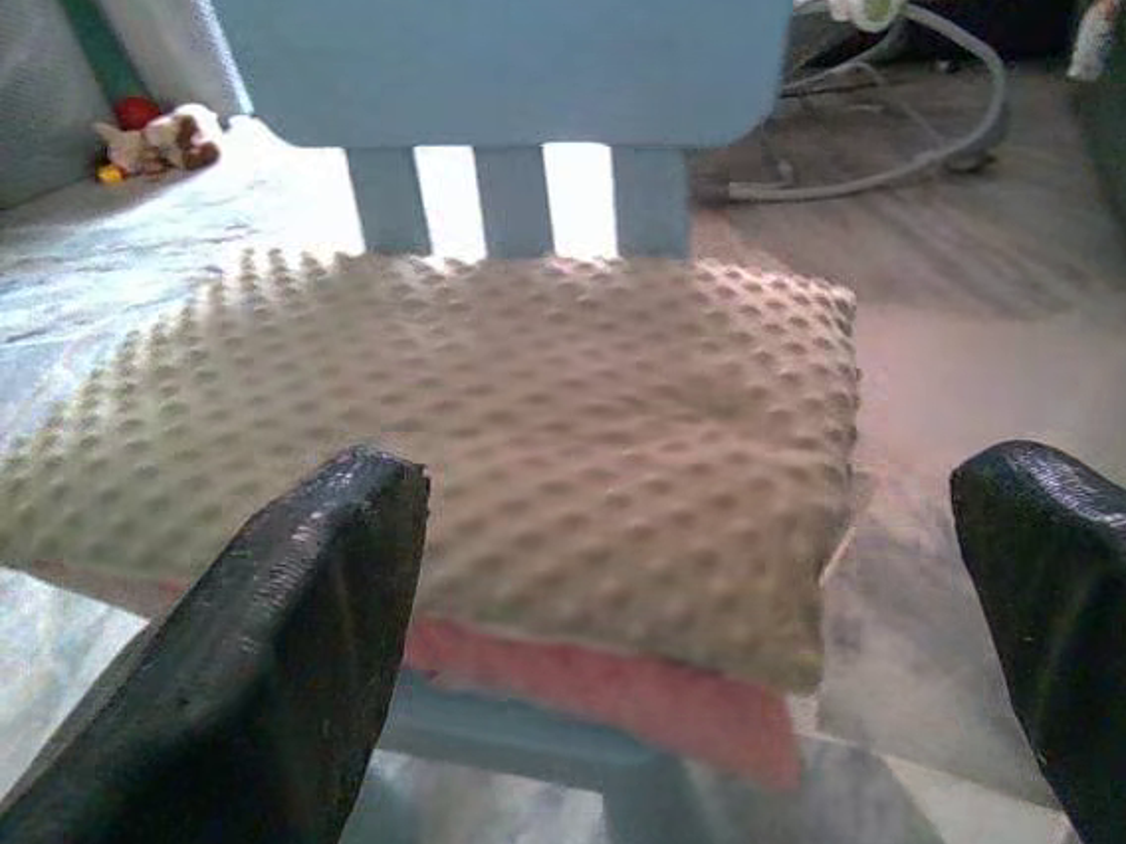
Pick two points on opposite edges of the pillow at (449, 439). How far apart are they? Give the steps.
True size ~ 38.9 cm
Endpoints: (76, 394), (848, 488)
Apparent size = sqrt((848 - 76)**2 + (488 - 394)**2) = 778 px
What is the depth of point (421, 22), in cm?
47.3
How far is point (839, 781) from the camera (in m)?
0.657
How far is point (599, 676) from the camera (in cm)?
33.7
